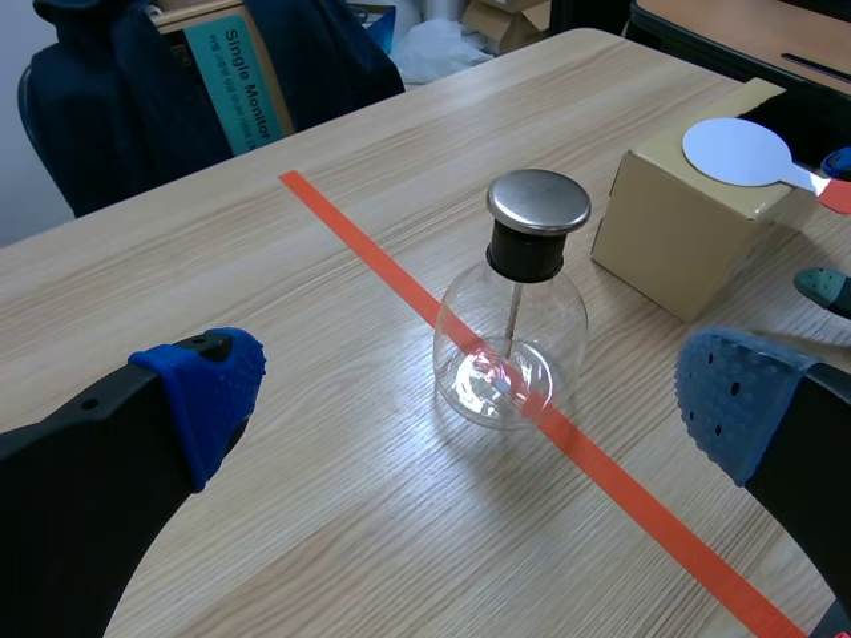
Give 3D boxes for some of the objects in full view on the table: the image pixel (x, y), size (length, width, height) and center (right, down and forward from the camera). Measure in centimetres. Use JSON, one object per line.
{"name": "glass bottle", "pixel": [511, 330], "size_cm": [8.3, 5.9, 15.4], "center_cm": [4.8, 0.3, 29.5]}

